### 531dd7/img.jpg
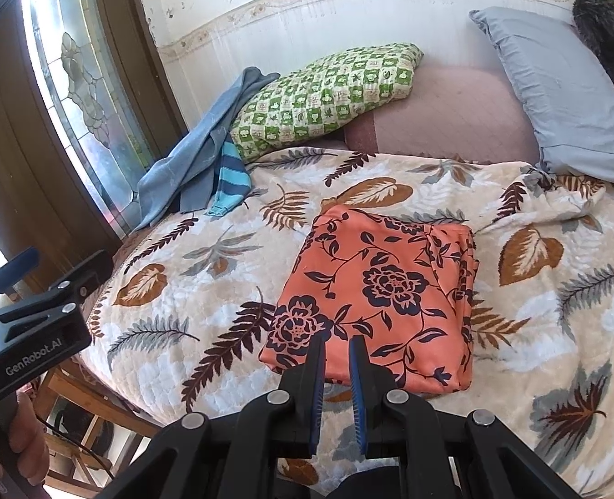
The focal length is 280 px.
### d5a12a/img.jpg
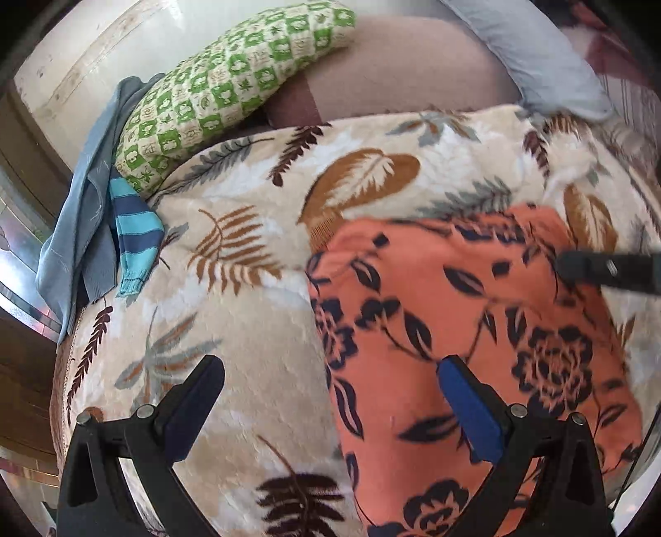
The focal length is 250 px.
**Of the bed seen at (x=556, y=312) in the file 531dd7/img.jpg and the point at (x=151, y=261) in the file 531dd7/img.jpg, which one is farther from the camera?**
the point at (x=151, y=261) in the file 531dd7/img.jpg

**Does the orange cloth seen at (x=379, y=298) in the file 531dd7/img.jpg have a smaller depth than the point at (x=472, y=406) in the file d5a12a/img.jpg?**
no

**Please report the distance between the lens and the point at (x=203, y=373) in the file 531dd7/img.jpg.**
13.3in

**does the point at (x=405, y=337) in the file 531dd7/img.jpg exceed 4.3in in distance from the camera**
yes

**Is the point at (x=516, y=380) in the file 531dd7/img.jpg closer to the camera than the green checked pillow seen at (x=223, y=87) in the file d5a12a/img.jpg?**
yes

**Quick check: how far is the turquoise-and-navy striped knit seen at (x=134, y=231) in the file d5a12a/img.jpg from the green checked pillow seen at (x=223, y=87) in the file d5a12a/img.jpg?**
11.0in

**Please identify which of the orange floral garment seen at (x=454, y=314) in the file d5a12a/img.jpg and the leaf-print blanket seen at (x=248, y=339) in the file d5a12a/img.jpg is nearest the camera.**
the orange floral garment

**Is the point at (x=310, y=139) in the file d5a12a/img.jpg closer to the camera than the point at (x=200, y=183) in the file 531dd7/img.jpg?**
yes

